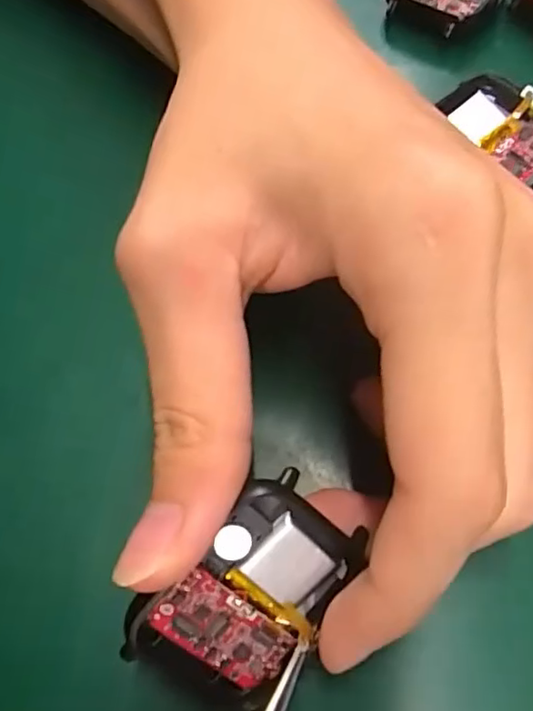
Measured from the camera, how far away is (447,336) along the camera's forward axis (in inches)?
3.58

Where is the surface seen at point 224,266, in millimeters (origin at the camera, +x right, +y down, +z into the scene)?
(-8, -17, 116)

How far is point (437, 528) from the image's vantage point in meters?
0.096

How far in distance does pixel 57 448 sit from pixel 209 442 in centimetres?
6.3

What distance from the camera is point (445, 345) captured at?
9.1 centimetres

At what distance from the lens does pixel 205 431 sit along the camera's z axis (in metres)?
0.111

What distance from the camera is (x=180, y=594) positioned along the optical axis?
0.117 meters

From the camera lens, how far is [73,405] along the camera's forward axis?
16.0 centimetres

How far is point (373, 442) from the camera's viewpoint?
0.468 ft

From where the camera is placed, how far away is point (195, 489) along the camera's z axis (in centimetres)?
10.9

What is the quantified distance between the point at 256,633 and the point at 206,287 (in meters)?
0.072

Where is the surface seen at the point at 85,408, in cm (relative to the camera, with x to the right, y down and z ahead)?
(-4.7, 1.4, 16.0)

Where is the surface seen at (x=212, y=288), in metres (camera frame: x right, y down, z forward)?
(-0.010, -0.013, 0.116)

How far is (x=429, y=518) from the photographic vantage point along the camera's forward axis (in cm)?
9.6

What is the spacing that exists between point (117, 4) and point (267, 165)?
104 millimetres

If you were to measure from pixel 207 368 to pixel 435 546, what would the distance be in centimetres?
5.3
